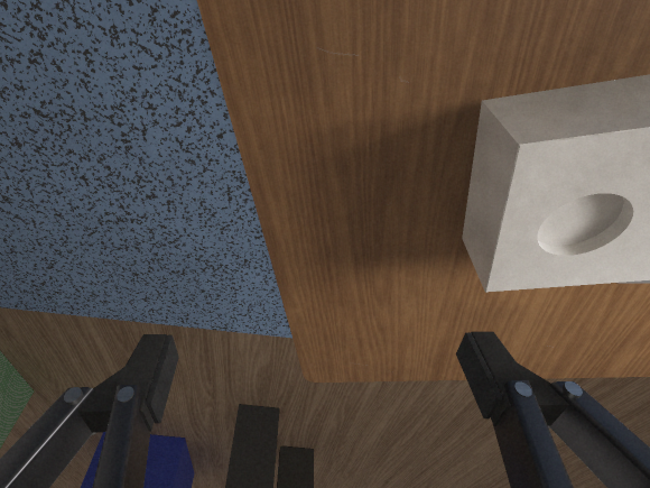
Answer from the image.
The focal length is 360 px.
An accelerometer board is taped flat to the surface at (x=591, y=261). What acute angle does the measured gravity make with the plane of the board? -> 90°
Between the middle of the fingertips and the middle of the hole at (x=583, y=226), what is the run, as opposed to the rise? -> 5.5 in
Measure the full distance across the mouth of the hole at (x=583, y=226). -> 1.7 in
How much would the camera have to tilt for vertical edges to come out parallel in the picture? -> 45°
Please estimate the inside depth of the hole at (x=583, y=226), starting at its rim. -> 0.3 in
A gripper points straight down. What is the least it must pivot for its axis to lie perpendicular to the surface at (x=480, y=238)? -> 90°
